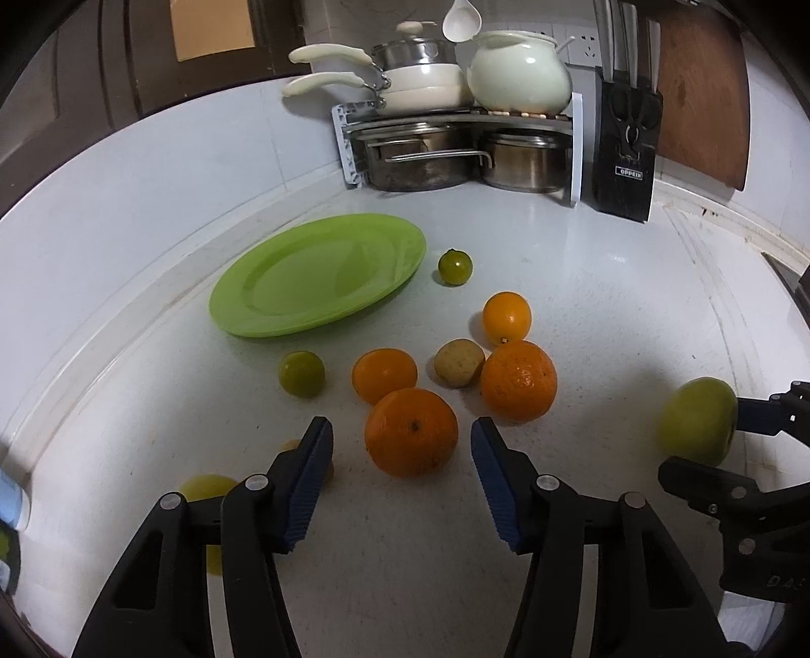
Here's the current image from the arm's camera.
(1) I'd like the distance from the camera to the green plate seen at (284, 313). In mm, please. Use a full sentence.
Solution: The camera's distance to the green plate seen at (284, 313) comes out to 250 millimeters.
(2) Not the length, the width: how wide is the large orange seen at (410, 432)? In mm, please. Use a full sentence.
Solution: The real-world width of the large orange seen at (410, 432) is close to 41 millimeters.
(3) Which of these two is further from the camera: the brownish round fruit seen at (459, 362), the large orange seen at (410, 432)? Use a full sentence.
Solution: Between the brownish round fruit seen at (459, 362) and the large orange seen at (410, 432), the one lying at greater depth is the brownish round fruit.
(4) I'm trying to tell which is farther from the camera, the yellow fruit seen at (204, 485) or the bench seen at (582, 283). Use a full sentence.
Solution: Seen from the camera, of the yellow fruit seen at (204, 485) and the bench seen at (582, 283) the further one is the bench.
